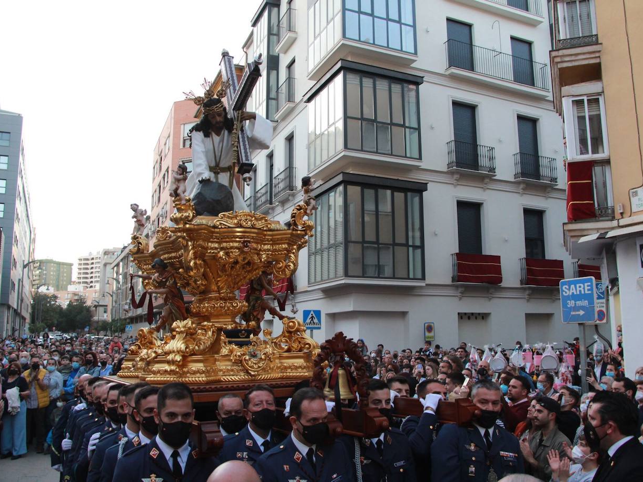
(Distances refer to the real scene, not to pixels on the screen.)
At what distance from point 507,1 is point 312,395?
89.0ft

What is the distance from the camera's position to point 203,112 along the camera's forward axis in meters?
6.76

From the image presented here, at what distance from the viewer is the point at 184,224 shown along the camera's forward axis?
18.6ft

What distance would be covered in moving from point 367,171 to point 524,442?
58.3ft

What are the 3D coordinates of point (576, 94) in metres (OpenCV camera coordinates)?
(5.99, -3.44, 13.70)

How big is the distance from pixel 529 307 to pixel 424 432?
2183 cm

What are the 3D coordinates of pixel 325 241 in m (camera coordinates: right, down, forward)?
(0.17, 0.01, 23.18)

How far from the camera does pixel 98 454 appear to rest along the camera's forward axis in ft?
14.9

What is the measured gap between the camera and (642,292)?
1208 cm

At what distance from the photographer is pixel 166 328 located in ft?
30.1

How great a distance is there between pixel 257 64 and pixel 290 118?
21555 mm

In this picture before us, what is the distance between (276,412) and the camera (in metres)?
4.98

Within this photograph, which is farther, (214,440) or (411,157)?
(411,157)

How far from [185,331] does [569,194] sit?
35.6 feet

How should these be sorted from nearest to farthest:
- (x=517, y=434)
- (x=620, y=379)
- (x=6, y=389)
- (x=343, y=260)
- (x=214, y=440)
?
1. (x=214, y=440)
2. (x=517, y=434)
3. (x=620, y=379)
4. (x=6, y=389)
5. (x=343, y=260)

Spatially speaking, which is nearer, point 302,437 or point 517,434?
point 302,437

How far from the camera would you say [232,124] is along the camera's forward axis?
6.98 meters

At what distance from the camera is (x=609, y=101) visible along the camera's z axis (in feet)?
42.7

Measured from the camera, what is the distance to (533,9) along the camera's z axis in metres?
27.2

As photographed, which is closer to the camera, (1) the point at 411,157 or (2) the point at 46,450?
(2) the point at 46,450

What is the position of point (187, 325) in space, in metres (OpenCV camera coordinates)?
(-1.28, 0.81, 5.52)

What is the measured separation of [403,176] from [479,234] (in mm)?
4481

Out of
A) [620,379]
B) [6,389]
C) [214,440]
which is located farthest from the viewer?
[6,389]
